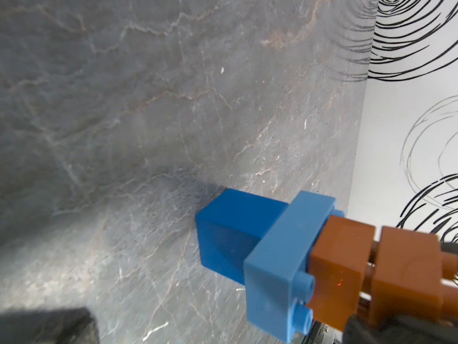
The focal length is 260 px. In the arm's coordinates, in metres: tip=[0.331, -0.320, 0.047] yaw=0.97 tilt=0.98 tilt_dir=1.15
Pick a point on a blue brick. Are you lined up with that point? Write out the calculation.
Blue brick: at (233, 222)
Spot straight below the gripper: (146, 284)
Gap right in the picture ~ 0.037 m
Gap up in the picture ~ 0.018 m
Picture right, in the arm's axes = (cos(yaw), sin(yaw)) = (cos(0.97), sin(0.97)) = (0.565, 0.825)
Picture up, in the arm's axes = (-sin(yaw), cos(yaw)) = (-0.825, 0.565)
Move = gap right * picture right + gap up * picture up = 0.037 * (0.565, 0.825) + 0.018 * (-0.825, 0.565) = (0.006, 0.041) m
New position = tip + move = (0.331, -0.320) + (0.006, 0.041) = (0.337, -0.279) m
Distance to move = sqrt(0.006**2 + 0.041**2) = 0.041 m
Lined up (within 0.02 m)? 0.041 >= 0.02, so no
